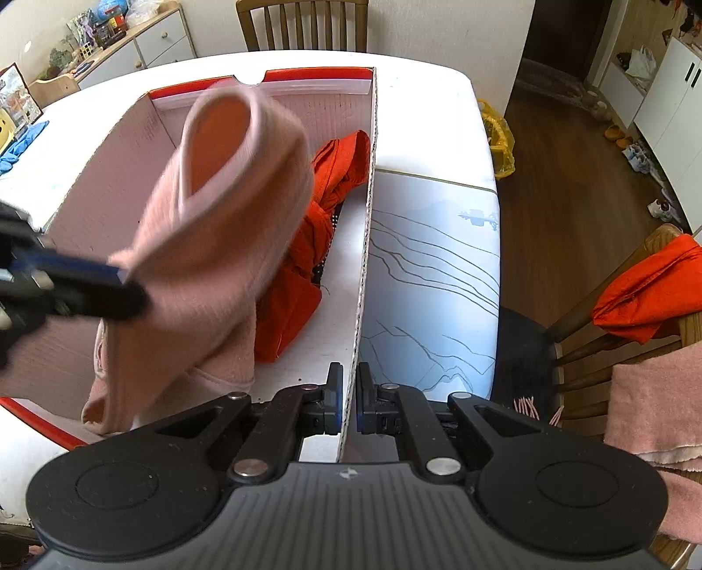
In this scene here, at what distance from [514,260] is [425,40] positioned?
0.845 metres

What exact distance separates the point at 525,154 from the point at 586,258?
1.966 ft

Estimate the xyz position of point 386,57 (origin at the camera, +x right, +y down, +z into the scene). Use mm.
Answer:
(59, -363, 411)

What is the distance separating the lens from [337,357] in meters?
0.216

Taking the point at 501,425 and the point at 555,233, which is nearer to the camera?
the point at 501,425

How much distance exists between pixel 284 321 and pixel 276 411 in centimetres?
12.0

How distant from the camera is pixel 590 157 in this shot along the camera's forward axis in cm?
135.4

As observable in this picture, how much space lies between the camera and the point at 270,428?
7.3 centimetres

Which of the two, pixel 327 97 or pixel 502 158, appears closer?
pixel 327 97

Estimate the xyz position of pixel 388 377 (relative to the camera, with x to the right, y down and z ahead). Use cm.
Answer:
(2.7, 5.7, 21.2)

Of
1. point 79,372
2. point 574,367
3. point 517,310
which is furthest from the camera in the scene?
point 517,310

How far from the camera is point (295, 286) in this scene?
0.199 meters

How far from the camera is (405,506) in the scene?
0.047m

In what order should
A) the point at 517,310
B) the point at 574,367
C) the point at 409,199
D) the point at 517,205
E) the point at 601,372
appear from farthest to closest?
1. the point at 517,205
2. the point at 517,310
3. the point at 574,367
4. the point at 601,372
5. the point at 409,199

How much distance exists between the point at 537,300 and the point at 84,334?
3.845 feet

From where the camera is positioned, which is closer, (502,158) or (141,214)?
(141,214)

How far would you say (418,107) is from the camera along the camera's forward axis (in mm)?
343

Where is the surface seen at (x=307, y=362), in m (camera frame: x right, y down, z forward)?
(-0.027, 0.048, 0.215)

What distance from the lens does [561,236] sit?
1109 mm

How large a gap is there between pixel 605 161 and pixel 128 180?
83.92 inches

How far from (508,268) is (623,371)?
0.790 m

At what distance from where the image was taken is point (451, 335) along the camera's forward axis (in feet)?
0.730

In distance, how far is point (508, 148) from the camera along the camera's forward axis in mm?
1101
